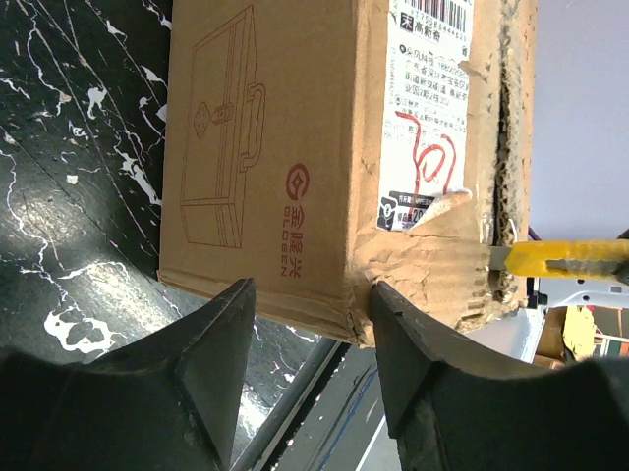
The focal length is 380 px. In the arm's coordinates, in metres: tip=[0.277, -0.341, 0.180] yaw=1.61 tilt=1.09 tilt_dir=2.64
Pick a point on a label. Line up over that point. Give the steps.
Label: at (423, 159)
Where the gripper would land: (311, 288)
Offset right in the image ≈ 0.042 m
Offset up in the image ≈ 0.054 m
Image right, in the arm's axes = (cos(yaw), sin(yaw)) = (cos(1.61), sin(1.61)) = (-0.039, 0.999)
Image up, in the arm's axes = (-sin(yaw), cos(yaw)) = (-0.999, -0.039)
Move = offset right * image right + offset up * image up = 0.042 * (-0.039, 0.999) + 0.054 * (-0.999, -0.039) = (-0.056, 0.040) m
Goal = tip + move = (0.277, -0.341) + (-0.056, 0.040) = (0.221, -0.301) m
Length of the move = sqrt((-0.056)^2 + 0.040^2) = 0.069 m
Lined up before the move (within 0.02 m)? 0.069 >= 0.02, so no
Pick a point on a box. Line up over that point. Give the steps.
Box: at (293, 156)
Where the gripper would land: (311, 288)
Offset right in the image ≈ 0.003 m
Offset up in the image ≈ 0.055 m
Image right, in the arm's axes = (cos(yaw), sin(yaw)) = (cos(1.61), sin(1.61)) = (-0.039, 0.999)
Image up, in the arm's axes = (-sin(yaw), cos(yaw)) = (-0.999, -0.039)
Move = offset right * image right + offset up * image up = 0.003 * (-0.039, 0.999) + 0.055 * (-0.999, -0.039) = (-0.055, 0.001) m
Goal = tip + move = (0.277, -0.341) + (-0.055, 0.001) = (0.222, -0.340) m
Length of the move = sqrt((-0.055)^2 + 0.001^2) = 0.055 m
Lined up before the move (within 0.02 m)? 0.055 >= 0.02, so no
